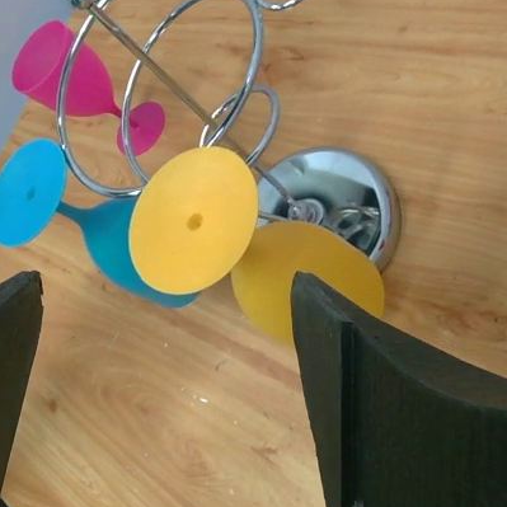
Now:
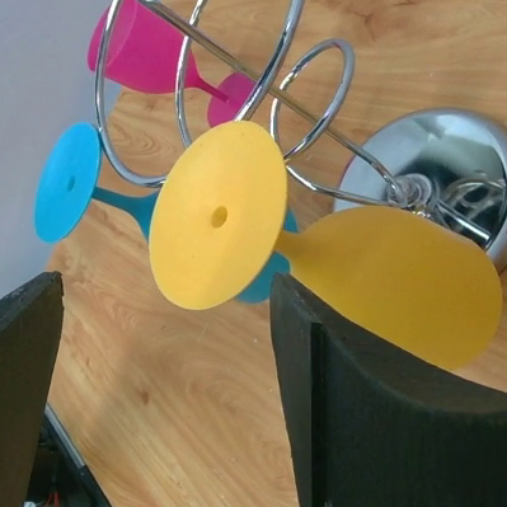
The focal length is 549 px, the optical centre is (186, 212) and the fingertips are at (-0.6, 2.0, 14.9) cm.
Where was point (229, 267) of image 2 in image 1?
[206, 263]
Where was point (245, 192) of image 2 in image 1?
[220, 202]
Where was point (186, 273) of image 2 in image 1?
[167, 267]
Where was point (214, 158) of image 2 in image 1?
[192, 173]
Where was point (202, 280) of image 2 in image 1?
[182, 273]
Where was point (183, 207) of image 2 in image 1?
[162, 213]
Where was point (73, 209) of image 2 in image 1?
[35, 216]
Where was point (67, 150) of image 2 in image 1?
[27, 163]
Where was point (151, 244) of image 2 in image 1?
[132, 243]
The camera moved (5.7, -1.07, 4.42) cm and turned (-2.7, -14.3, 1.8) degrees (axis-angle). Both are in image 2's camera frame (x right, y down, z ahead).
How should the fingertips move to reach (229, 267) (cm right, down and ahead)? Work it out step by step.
Match in image 1: (206, 263)
Lens distortion: small
Without the rotation = (206, 263) rotated by (2.7, 14.3, -1.8) degrees = (348, 236)
Shift in x = 348 - 229 = 119 px
Pixels from centre = 348 - 186 = 162 px
Depth = (focal length × move right - pixels from centre × move ahead) / shift = (549 × 5.7 - 162 × 4.42) / 119 = (3129.3 - 716.04) / 119 = 2413.26 / 119 = 20.3 cm
Right of the camera = (x - centre x) × depth / focal length = (229 - 186) × 20.3 / 549 = 1.6 cm
Down from the camera = (y - centre y) × depth / focal length = (267 - 212) × 20.3 / 549 = 2.0 cm
Offset = (right, down, depth) - fingertips = (1.6, 2.0, 20.3) - (-0.6, 2.0, 14.9) = (2.2, 0.0, 5.4) cm
Between the fingers? no
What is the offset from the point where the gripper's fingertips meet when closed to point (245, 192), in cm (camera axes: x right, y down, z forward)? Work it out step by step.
Match in image 1: (220, 202)
Lens distortion: small
Without the rotation = (220, 202) rotated by (2.7, 14.3, -1.8) degrees = (362, 171)
Shift in x = 362 - 245 = 117 px
Pixels from centre = 362 - 186 = 176 px
Depth = (focal length × move right - pixels from centre × move ahead) / shift = (549 × 5.7 - 176 × 4.42) / 117 = (3129.3 - 777.92) / 117 = 2351.38 / 117 = 20.1 cm
Right of the camera = (x - centre x) × depth / focal length = (245 - 186) × 20.1 / 549 = 2.2 cm
Down from the camera = (y - centre y) × depth / focal length = (192 - 212) × 20.1 / 549 = -0.7 cm
Offset = (right, down, depth) - fingertips = (2.2, -0.7, 20.1) - (-0.6, 2.0, 14.9) = (2.8, -2.7, 5.2) cm
Between the fingers? no
